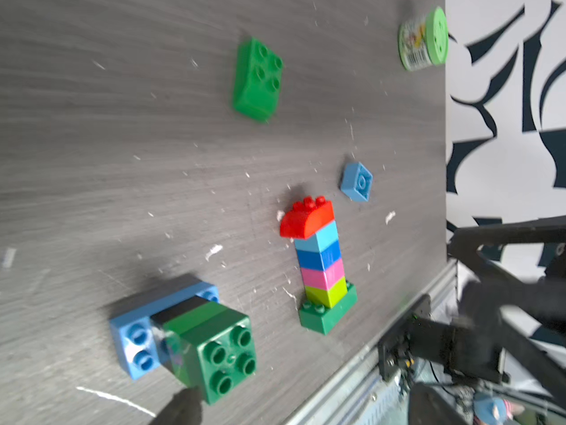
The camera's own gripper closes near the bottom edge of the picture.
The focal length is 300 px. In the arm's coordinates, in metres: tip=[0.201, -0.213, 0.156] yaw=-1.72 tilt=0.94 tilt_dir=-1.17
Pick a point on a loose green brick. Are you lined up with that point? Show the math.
Loose green brick: at (258, 80)
Going straight down, the gripper lands at: (172, 339)
Gap right in the picture ≈ 0.084 m
Gap up in the picture ≈ 0.157 m
Picture right, in the arm's axes = (cos(yaw), sin(yaw)) = (cos(-1.72), sin(-1.72)) = (-0.149, -0.989)
Picture up, in the arm's axes = (-sin(yaw), cos(yaw)) = (0.989, -0.149)
Move = gap right × picture right + gap up × picture up = 0.084 × (-0.149, -0.989) + 0.157 × (0.989, -0.149) = (0.143, -0.106) m
Target = tip + move = (0.201, -0.213) + (0.143, -0.106) = (0.344, -0.319) m
Length of the move = √(0.143² + (-0.106)²) = 0.178 m
Lined up (within 0.02 m)? 0.178 ≥ 0.02, so no
